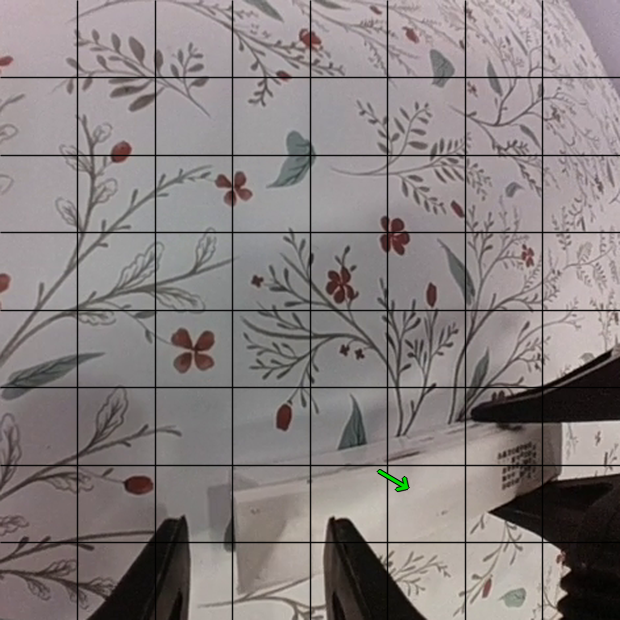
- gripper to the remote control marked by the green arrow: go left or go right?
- Confirmed: right.
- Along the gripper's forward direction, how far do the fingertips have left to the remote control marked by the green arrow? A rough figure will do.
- 1 inch or so.
